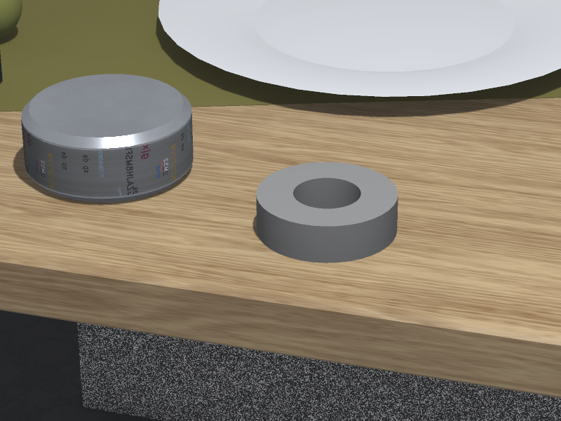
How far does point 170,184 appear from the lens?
91.7cm

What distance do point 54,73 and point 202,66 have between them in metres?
0.084

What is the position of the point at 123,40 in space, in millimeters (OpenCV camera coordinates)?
(-92, -100, 1093)

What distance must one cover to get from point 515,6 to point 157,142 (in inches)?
12.29

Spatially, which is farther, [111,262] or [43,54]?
[43,54]

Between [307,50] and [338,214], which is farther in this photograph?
[307,50]

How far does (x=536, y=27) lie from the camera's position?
1.085m

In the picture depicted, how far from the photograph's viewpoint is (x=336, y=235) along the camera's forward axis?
848 millimetres

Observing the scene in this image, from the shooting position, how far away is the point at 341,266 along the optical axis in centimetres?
85.1

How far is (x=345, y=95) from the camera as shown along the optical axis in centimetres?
102.1

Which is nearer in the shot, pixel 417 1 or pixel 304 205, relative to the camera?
pixel 304 205

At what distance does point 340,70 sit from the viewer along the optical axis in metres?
1.034

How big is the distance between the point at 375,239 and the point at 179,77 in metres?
0.229

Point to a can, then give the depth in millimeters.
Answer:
(107, 137), 893 millimeters

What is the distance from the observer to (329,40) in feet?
3.544

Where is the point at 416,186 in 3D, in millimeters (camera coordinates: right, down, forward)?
(68, -12, 923)

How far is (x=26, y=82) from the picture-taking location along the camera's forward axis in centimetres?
103.9

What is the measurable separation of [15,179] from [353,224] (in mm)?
188
